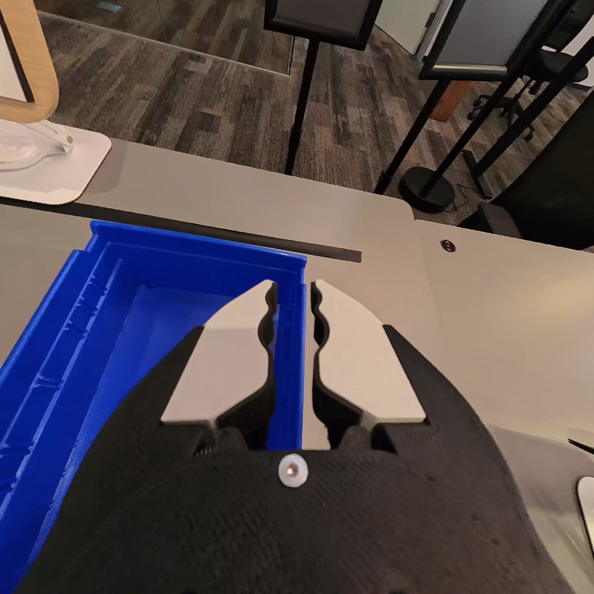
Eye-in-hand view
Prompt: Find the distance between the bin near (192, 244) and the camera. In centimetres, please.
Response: 25.7 centimetres.

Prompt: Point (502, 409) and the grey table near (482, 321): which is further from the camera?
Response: The grey table near (482, 321).

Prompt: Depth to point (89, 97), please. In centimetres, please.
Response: 153.5 centimetres.

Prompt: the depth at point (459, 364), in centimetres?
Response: 40.1 centimetres.

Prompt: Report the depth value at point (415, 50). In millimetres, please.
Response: 3050 millimetres.

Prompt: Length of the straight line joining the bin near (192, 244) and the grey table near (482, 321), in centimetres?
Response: 49.5 centimetres.

